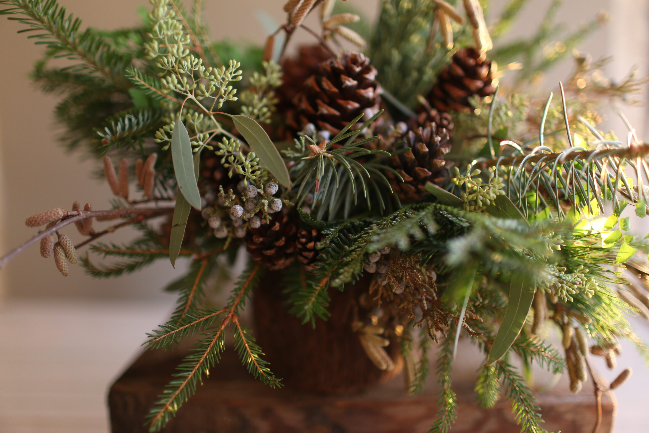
1. Next: the rustic wooden vase at (x=318, y=344) or the pine cone at (x=337, y=94), which is closer to the camera? Format: JSON
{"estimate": "pine cone"}
2. What's the range from the camera to the eucalyptus leaf at (x=184, y=164) (meters)? Format: JSON
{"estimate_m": 0.254}
3. Could you estimate how far the spot at pixel (x=339, y=354) is from the camera (meters)? Format: JSON
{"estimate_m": 0.355}
4. Between the dried seed pod at (x=538, y=312) and the green leaf at (x=180, y=219), how far is it (meters)? Format: JSON
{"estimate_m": 0.229}
5. Does the dried seed pod at (x=538, y=312) or the spot at pixel (x=275, y=329) sit farther from the camera? Format: JSON
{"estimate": "spot at pixel (x=275, y=329)"}
6. Give the depth of the green leaf at (x=180, y=219) relative to the camera. Measure in meters. Format: JSON
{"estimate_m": 0.268}
7. Not the pixel distance, the real one: how far is the pine cone at (x=337, y=94) from the eucalyptus leaf at (x=184, y=164) (meters)? Format: JSON
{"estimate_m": 0.114}
